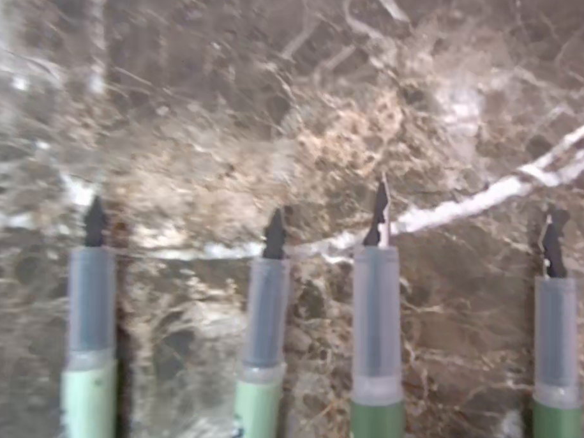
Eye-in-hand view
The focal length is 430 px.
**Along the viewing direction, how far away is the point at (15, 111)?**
14.9 cm.

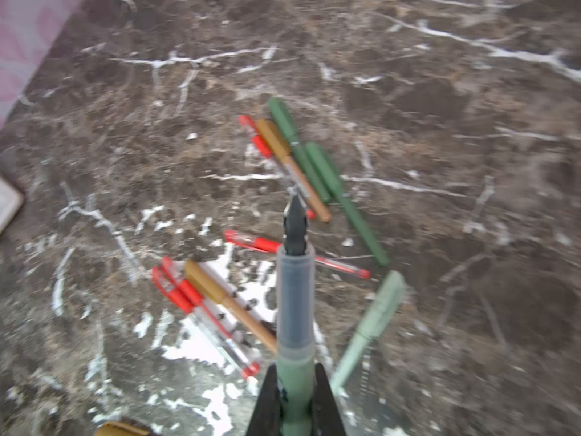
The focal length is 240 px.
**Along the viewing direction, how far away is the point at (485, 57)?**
25.4 cm.

